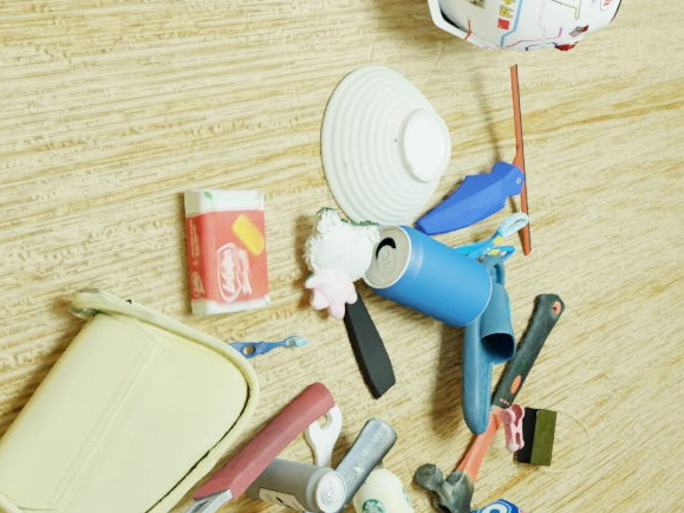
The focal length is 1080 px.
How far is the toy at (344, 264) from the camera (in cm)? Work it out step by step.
Edge pixels: (370, 223), (334, 319)
True span parallel to the image plane ≈ 10.3 cm
Span in the image = √((370 − 334)² + (319 − 223)²) = 103 px
Distance = focal length × true span / span in the image = 1080 × 10.3 / 103 = 108.0 cm
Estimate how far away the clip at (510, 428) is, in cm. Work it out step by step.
Edge pixels: (511, 404), (511, 452)
True span parallel to the image plane ≈ 5.9 cm
Span in the image = 452 − 404 = 48 px
Distance = focal length × true span / span in the image = 1080 × 5.9 / 48 = 132.8 cm
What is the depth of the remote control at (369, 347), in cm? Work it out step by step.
Edge pixels: (346, 303), (383, 395)
True span parallel to the image plane ≈ 10.6 cm
Span in the image = √((383 − 346)² + (395 − 303)²) = 99 px
Distance = focal length × true span / span in the image = 1080 × 10.6 / 99 = 115.6 cm
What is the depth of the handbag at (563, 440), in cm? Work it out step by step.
Edge pixels: (516, 455), (589, 455)
True span parallel to the image plane ≈ 9.6 cm
Span in the image = 589 − 516 = 73 px
Distance = focal length × true span / span in the image = 1080 × 9.6 / 73 = 142.0 cm
